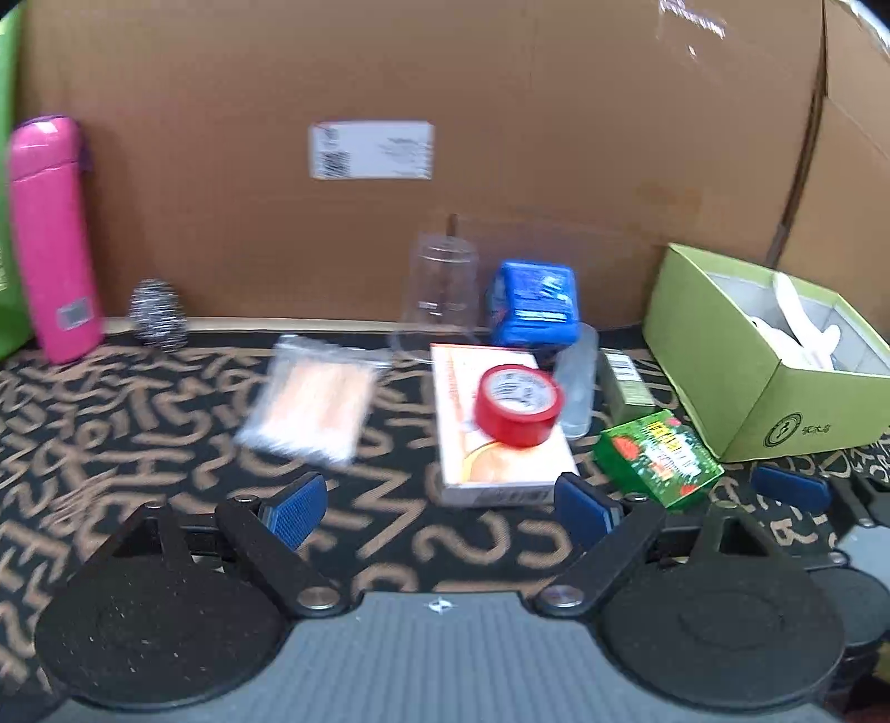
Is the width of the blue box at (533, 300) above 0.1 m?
nope
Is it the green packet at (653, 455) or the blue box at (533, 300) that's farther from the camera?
blue box
